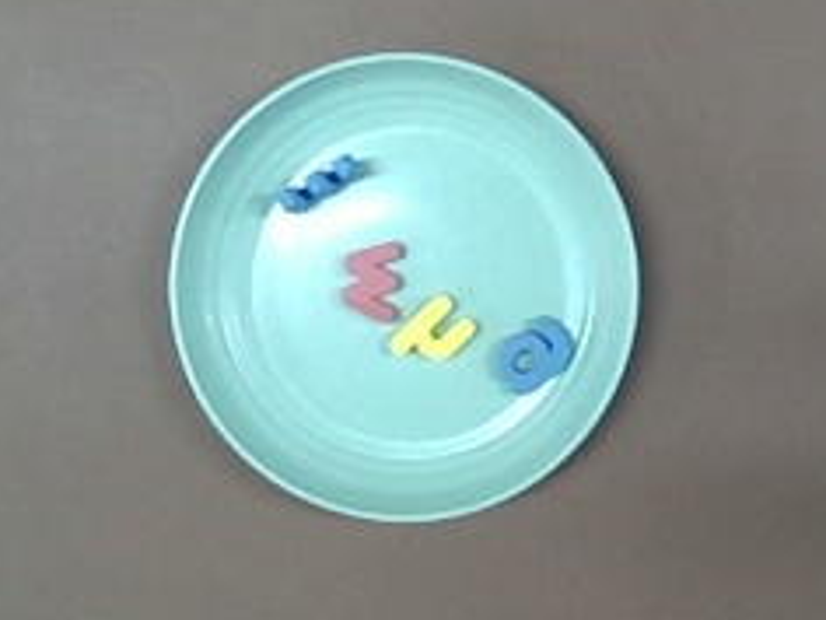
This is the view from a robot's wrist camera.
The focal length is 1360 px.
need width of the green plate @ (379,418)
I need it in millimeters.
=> Around 199 millimeters.
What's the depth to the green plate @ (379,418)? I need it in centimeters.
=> Around 59.8 centimeters.
